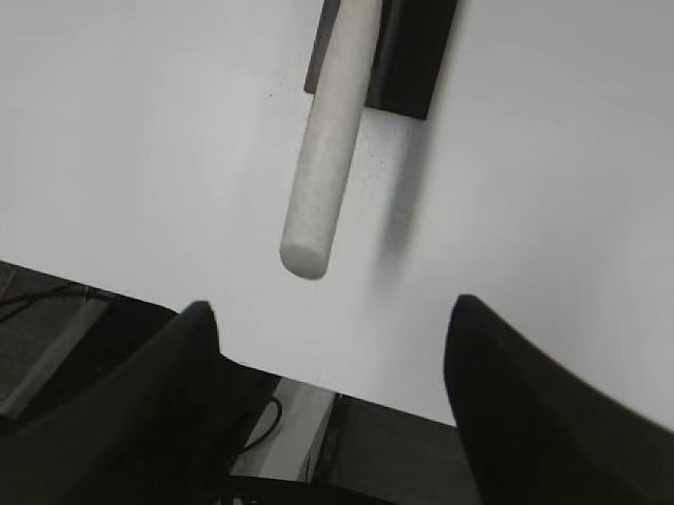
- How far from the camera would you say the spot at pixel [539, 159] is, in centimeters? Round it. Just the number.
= 32
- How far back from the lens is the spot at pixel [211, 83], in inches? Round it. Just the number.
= 13
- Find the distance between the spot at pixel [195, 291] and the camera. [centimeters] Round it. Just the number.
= 35
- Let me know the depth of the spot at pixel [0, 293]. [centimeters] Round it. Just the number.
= 123
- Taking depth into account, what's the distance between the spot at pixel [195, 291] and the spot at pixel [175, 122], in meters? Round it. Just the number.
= 0.11
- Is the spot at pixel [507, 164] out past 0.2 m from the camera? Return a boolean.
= true
